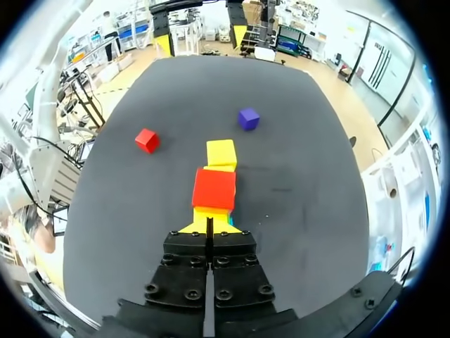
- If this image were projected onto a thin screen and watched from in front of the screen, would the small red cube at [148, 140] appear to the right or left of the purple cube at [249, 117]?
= left
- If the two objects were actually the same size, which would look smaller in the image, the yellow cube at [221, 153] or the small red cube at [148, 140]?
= the small red cube
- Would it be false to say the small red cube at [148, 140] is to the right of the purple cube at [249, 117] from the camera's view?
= yes
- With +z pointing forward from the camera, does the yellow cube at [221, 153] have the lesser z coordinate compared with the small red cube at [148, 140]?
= yes
